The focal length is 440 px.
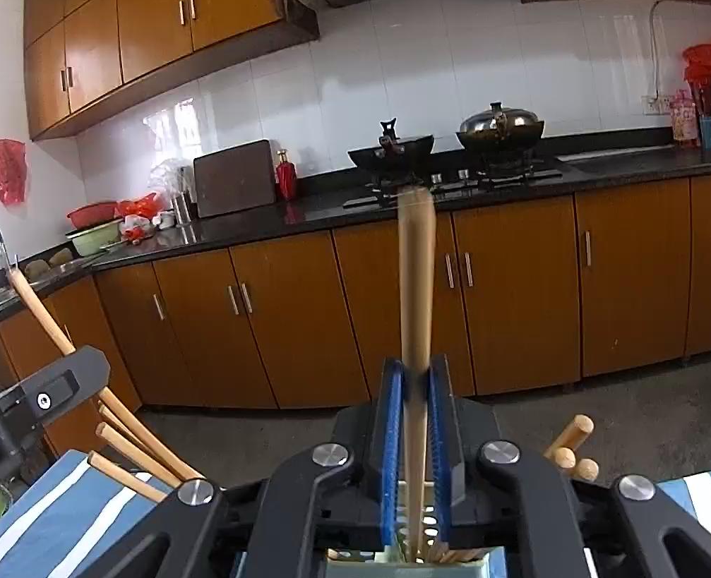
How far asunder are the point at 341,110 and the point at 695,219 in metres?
1.458

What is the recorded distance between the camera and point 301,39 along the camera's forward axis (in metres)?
1.642

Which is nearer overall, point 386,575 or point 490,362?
point 386,575

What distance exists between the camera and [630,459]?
40.08 inches

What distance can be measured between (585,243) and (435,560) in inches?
48.42

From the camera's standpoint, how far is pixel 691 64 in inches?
48.94

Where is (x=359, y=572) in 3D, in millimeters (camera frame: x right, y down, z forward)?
(-4, 160, 208)

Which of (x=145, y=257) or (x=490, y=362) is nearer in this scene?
(x=490, y=362)

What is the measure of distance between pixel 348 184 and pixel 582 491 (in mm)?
1849

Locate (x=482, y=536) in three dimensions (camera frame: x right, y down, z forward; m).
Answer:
(0.019, 0.041, 0.061)

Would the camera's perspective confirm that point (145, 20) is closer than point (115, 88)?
Yes

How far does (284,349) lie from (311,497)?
1529 millimetres

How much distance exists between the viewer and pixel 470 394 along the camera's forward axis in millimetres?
1480

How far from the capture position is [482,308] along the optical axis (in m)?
1.346

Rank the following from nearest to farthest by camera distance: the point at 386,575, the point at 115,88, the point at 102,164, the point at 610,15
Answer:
the point at 386,575, the point at 610,15, the point at 115,88, the point at 102,164

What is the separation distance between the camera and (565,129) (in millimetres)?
1575

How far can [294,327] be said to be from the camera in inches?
59.84

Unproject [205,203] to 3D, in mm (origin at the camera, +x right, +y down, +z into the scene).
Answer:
(-723, -394, 1975)

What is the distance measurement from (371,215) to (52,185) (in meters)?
1.966

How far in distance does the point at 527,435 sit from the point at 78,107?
236.3cm

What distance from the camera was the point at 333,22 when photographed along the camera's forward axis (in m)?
1.647

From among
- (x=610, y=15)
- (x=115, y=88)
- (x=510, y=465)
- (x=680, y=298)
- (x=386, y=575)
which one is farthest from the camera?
(x=115, y=88)

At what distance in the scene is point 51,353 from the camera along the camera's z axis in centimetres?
141.0
